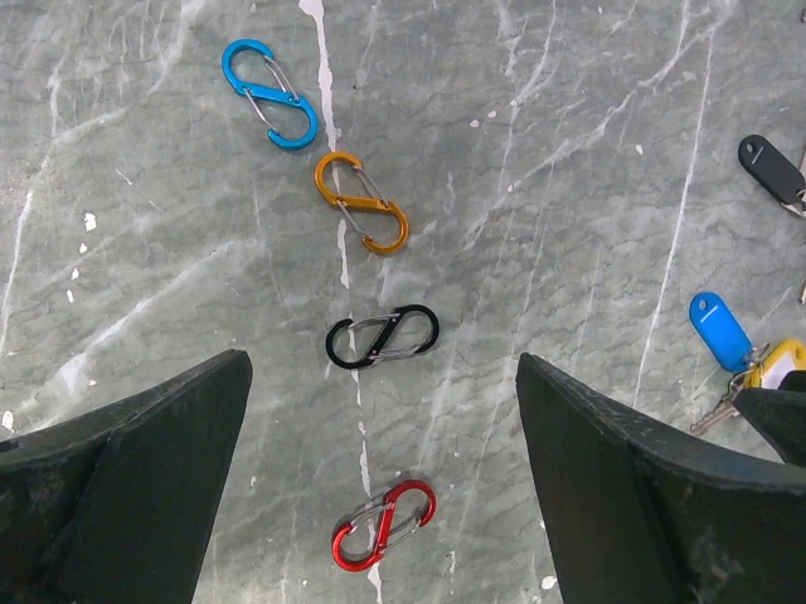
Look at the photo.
How far apart, point to point, are the blue S-shaped clip located at (256, 93) and the blue tag located at (714, 324)?
[1] 26 centimeters [2] 54 centimeters [3] 240 centimeters [4] 114 centimeters
1
What length does the blue tag located at (714, 324) have?
[1] 2 centimeters [2] 5 centimeters [3] 1 centimeter
2
Give your best guess for how wide the blue S-shaped clip located at (256, 93) is.
[1] 2 centimeters [2] 3 centimeters
1
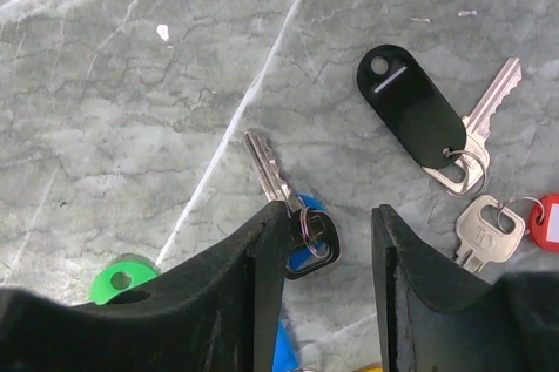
What length does the black-tagged key located at (394, 83) have?
[1] 5 centimeters [2] 8 centimeters
1
Give your best guess for how wide the black-tagged key located at (394, 83) is.
[1] 2 centimeters [2] 4 centimeters
1
